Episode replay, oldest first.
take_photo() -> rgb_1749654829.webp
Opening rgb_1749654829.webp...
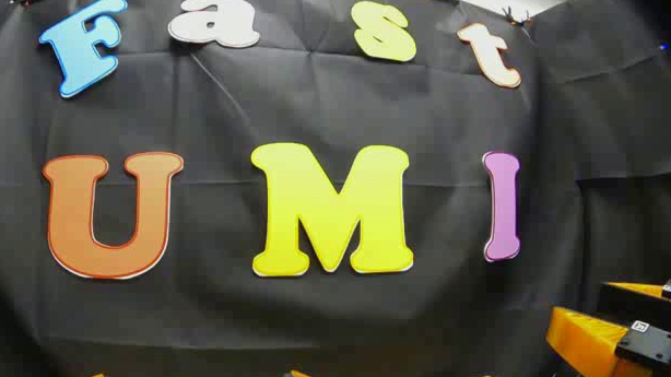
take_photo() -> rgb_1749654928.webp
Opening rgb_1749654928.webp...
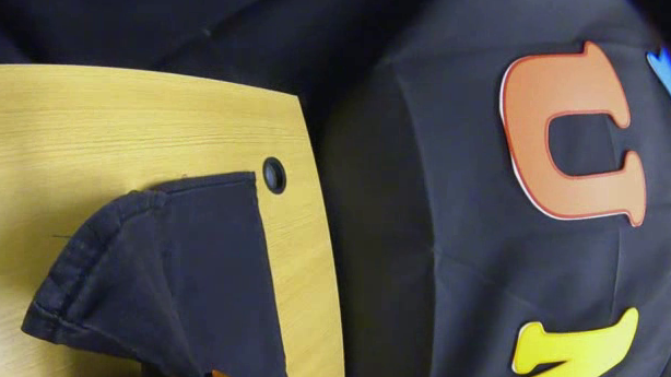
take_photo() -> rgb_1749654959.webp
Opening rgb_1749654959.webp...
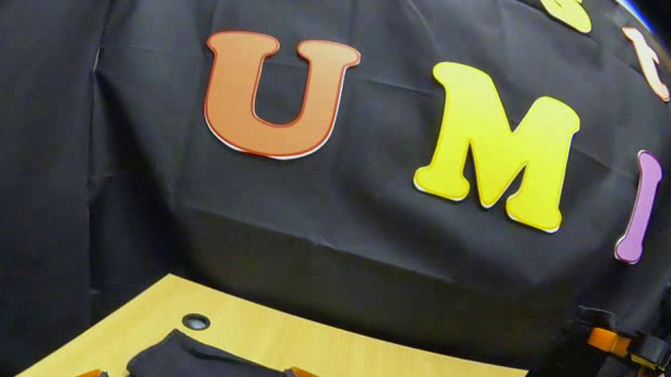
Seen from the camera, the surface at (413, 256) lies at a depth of 63.5 centimeters.
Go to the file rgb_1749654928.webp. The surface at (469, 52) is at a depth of 47.0 centimeters.
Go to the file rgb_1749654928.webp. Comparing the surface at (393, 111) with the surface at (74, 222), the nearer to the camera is the surface at (74, 222).
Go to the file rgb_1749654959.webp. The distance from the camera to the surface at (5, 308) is 46.3 centimeters.
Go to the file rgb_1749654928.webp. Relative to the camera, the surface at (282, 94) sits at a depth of 53.2 centimeters.
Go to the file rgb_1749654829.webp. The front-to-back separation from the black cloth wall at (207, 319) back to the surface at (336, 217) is 10.8 centimeters.
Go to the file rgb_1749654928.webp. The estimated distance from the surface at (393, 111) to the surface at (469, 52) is 17.0 centimeters.
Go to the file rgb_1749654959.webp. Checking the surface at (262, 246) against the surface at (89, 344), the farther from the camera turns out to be the surface at (262, 246).
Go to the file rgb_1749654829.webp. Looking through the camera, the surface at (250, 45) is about 71.1 centimeters away.
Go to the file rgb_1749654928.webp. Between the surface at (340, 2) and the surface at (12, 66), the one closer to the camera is the surface at (12, 66).
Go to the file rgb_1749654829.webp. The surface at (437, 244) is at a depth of 71.5 centimeters.
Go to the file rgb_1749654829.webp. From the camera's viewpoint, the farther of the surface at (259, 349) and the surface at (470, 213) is the surface at (470, 213).
